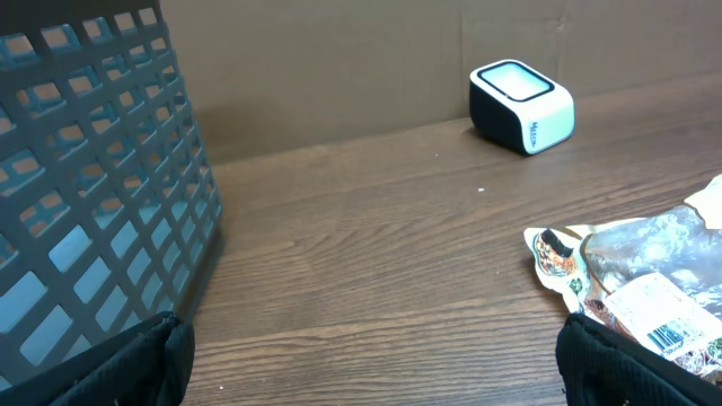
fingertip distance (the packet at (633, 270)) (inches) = 9.6
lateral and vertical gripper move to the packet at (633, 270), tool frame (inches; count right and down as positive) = 7.4, 3.1
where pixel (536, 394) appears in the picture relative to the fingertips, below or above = below
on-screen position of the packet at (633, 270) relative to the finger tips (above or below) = above
